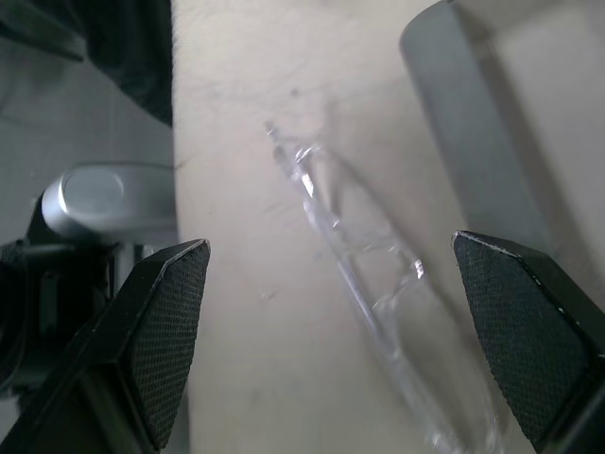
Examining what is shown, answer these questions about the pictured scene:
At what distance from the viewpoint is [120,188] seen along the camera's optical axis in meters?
0.40

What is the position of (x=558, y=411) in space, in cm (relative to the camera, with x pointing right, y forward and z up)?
(4.4, 6.3, -3.1)

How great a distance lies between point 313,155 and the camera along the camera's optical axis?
16.7 centimetres

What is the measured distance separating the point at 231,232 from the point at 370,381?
0.09m

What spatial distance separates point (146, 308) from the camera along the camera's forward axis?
0.07 m

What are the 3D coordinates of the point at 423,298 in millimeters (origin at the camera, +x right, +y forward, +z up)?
(44, 133, -25)

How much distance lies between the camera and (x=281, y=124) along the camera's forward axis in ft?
0.59

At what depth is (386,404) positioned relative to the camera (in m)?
0.13

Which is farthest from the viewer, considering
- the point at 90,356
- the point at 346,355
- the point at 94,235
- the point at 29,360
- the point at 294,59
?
the point at 94,235

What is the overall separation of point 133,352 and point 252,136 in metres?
0.14

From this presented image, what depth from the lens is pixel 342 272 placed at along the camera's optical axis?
0.485 feet

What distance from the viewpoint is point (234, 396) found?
0.15 m

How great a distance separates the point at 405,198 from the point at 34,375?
31.5 centimetres

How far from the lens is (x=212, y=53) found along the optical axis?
0.21 m

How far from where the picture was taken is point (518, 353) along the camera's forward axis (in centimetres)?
7.4

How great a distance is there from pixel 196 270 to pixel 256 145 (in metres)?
0.10

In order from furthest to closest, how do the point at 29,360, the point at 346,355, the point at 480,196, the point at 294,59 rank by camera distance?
the point at 29,360
the point at 294,59
the point at 346,355
the point at 480,196

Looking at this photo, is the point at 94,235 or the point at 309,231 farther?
the point at 94,235

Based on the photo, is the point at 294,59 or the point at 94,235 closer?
the point at 294,59

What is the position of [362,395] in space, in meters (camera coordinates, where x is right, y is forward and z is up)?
(0.023, 0.132, -0.059)

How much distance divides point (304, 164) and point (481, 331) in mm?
103

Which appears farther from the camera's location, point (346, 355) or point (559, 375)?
point (346, 355)
